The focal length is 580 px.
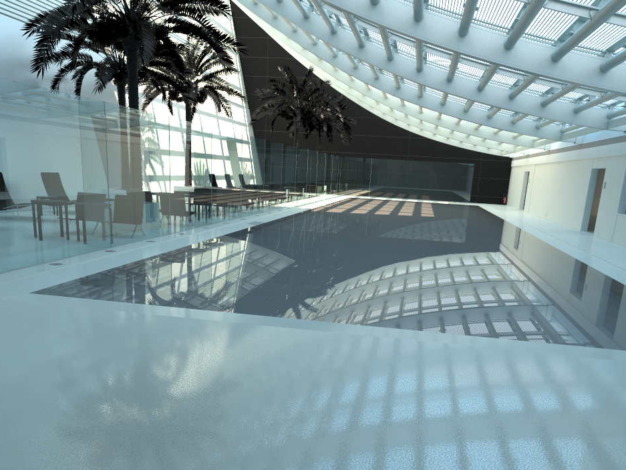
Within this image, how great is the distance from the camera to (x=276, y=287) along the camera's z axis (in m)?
8.73

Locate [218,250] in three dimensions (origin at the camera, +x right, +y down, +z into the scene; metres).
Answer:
(-1.97, 0.33, 12.27)

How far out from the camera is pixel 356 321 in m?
6.92

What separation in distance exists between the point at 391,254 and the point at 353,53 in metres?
8.41

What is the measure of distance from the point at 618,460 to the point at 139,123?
1123 cm

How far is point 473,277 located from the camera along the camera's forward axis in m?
10.5

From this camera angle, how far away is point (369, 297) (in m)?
8.32

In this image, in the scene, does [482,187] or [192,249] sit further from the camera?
[482,187]

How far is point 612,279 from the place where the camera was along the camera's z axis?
11180mm

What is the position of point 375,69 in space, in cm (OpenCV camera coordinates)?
(235, -605, 2322)

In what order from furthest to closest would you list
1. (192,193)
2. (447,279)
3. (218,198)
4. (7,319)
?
1. (218,198)
2. (192,193)
3. (447,279)
4. (7,319)

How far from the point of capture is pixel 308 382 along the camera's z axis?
4.64 m

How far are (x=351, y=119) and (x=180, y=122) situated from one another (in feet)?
90.2

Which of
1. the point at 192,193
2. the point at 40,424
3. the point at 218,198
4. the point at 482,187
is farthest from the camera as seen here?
the point at 482,187

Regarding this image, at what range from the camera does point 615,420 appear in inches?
164

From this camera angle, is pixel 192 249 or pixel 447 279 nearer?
pixel 447 279

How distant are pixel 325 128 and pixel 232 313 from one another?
33.5m

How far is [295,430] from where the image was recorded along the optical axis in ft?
12.2

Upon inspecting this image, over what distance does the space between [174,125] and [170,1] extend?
2515mm

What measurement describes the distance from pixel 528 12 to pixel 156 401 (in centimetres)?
875

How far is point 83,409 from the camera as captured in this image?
388 cm

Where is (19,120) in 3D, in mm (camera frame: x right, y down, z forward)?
(-4241, -1624, 8891)

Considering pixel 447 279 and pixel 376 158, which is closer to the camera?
pixel 447 279
